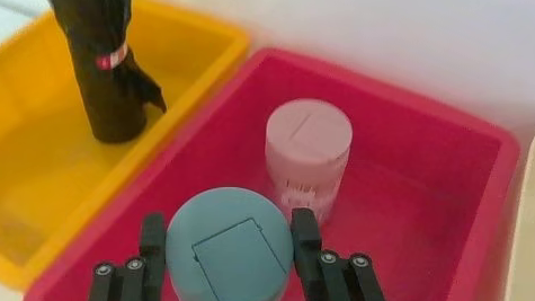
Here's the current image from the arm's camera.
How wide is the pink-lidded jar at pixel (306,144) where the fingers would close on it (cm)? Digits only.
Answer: 4.9
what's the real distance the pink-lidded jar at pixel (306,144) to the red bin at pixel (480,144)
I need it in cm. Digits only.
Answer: 11.5
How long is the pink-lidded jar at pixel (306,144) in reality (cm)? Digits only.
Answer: 7.2
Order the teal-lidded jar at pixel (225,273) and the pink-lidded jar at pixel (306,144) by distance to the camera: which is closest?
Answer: teal-lidded jar
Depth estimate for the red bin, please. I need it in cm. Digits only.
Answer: 27.3
